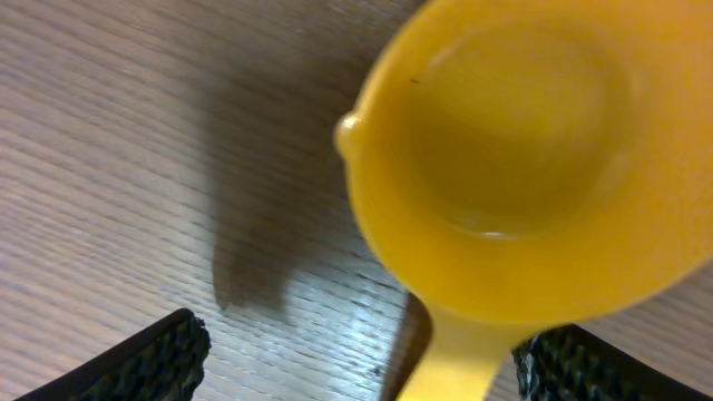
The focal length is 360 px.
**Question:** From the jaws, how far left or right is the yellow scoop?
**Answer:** right by 41 mm

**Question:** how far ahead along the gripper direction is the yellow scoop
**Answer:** 13 mm

